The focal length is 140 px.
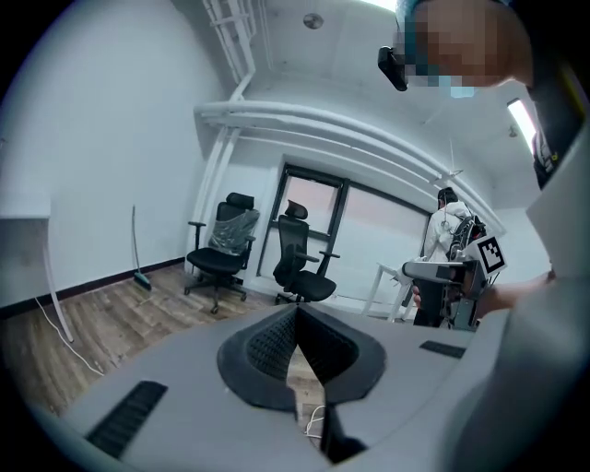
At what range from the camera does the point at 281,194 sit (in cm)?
203.0

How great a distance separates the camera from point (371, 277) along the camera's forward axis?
2059mm

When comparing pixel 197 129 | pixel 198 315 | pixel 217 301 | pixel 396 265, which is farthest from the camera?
pixel 396 265

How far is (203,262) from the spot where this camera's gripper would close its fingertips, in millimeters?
1339

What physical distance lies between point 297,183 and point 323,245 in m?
1.02

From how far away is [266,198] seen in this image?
5.638 feet

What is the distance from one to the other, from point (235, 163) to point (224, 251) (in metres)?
1.20

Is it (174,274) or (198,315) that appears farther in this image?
(174,274)

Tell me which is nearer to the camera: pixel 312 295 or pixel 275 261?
pixel 312 295

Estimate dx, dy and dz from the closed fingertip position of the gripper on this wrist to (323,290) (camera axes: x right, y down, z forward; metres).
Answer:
(0.236, 0.446, 1.089)

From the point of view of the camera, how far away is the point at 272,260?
2.12m

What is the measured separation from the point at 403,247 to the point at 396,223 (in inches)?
17.04

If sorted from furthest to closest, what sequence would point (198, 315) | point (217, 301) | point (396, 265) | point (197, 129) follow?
point (396, 265) → point (197, 129) → point (217, 301) → point (198, 315)

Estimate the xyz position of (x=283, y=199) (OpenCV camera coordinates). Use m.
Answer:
(-0.192, -0.550, 2.057)

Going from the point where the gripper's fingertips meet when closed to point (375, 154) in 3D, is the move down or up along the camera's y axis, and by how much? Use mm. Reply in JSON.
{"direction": "up", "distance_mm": 1046}

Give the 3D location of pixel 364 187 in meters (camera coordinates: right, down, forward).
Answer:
(1.084, -0.767, 2.011)

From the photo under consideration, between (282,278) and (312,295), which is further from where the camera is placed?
(282,278)

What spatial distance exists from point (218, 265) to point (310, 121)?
5.854 ft

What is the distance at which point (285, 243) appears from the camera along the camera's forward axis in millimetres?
1384

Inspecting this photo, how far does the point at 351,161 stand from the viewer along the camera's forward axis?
1.68 m

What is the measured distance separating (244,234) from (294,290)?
89.7cm

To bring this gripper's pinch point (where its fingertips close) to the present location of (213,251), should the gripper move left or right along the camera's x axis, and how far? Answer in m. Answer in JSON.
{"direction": "left", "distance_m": 0.960}

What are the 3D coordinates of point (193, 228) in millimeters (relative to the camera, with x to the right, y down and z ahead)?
(-1342, -101, 1573)

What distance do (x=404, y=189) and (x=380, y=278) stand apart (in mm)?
1357

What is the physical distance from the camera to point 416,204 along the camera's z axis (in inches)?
75.73

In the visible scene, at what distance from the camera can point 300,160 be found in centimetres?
180.6

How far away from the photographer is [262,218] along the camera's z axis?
5.713 feet
